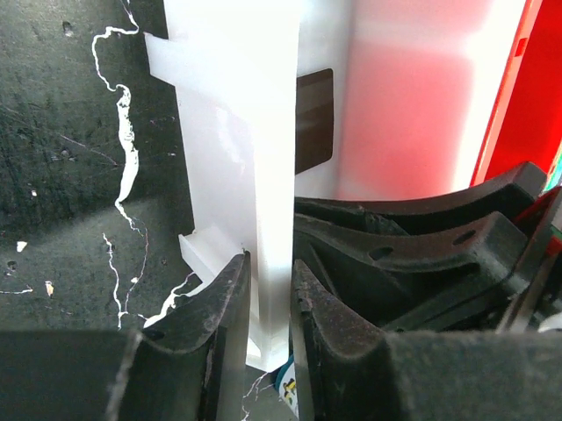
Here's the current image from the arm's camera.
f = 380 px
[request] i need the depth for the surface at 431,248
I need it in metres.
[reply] 0.126 metres
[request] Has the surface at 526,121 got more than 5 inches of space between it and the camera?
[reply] Yes
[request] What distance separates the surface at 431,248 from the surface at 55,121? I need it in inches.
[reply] 5.4 inches
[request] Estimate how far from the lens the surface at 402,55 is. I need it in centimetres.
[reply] 18.1 centimetres
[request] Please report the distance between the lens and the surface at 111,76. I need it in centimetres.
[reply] 13.9 centimetres
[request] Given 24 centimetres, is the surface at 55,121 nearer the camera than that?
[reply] Yes
